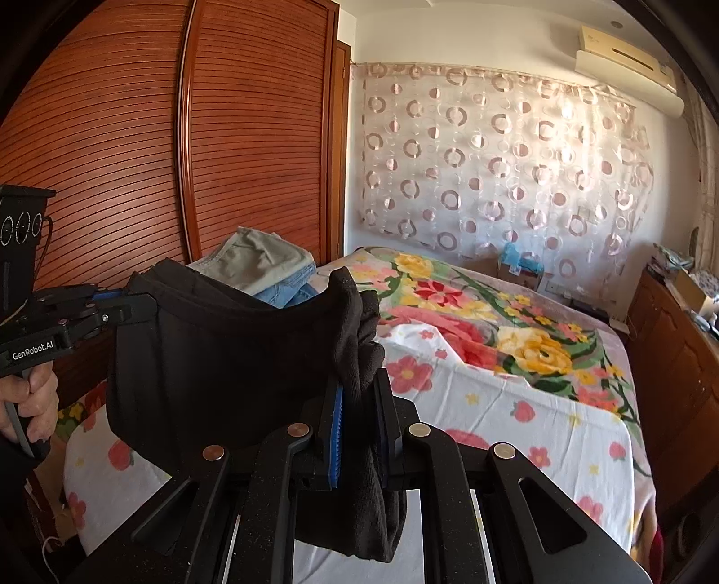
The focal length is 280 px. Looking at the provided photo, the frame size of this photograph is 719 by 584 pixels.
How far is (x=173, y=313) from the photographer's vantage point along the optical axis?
163 millimetres

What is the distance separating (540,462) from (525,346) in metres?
0.75

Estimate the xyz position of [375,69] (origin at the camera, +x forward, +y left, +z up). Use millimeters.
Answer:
(1544, -110, 1728)

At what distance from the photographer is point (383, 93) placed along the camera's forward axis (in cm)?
162.0

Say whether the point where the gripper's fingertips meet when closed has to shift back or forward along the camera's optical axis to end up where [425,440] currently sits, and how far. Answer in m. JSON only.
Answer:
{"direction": "back", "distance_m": 0.057}

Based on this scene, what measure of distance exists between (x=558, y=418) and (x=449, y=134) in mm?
1845

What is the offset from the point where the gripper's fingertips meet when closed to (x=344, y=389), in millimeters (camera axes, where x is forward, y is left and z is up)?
(-23, 7, 6)

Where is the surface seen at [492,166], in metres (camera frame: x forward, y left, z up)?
(1.520, -0.838, 0.900)

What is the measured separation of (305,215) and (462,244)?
1.16 m

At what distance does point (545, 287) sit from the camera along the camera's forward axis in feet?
5.25

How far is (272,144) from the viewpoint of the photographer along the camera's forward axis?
0.89 m

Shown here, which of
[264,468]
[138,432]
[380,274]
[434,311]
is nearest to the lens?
[264,468]

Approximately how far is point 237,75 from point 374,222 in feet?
5.32

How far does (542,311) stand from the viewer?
1.07 m

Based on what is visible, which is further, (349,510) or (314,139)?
(314,139)

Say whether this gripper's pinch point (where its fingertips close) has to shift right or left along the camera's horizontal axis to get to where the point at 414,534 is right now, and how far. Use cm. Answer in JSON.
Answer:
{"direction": "right", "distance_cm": 4.2}

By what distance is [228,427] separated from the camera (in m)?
0.15

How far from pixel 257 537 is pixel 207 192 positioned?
0.92m

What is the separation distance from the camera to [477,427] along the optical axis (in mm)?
260

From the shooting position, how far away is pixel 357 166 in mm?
2021

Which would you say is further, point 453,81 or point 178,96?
point 453,81

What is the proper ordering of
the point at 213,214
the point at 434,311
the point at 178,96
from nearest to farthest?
the point at 178,96
the point at 213,214
the point at 434,311

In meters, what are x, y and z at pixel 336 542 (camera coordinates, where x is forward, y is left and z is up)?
(0.096, 0.010, -0.103)

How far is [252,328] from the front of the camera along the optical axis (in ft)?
0.52

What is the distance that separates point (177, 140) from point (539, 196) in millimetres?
1854

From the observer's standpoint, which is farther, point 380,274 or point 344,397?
point 380,274

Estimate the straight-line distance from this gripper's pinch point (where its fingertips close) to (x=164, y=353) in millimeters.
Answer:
133
